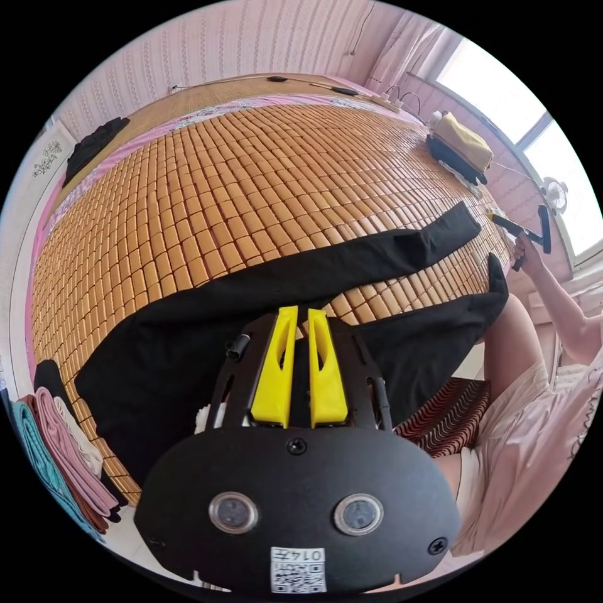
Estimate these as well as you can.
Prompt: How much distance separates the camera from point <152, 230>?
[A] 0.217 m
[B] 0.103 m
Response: [A]

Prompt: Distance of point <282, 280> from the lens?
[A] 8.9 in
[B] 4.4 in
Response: [A]

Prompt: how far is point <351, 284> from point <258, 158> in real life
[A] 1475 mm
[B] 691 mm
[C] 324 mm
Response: [C]

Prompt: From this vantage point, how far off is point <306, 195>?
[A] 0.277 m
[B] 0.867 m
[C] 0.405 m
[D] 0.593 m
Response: [A]

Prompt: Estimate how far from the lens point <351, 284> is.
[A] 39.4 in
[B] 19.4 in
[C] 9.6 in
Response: [C]

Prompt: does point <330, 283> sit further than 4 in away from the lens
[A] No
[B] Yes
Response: [B]

